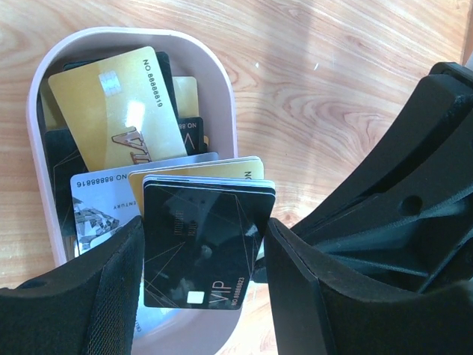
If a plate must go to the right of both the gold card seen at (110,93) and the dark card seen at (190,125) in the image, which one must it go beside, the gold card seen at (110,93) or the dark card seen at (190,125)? the dark card
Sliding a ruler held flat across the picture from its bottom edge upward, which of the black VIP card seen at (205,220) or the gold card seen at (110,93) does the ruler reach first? the black VIP card
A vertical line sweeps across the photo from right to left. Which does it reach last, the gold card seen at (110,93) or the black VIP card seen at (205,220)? the gold card
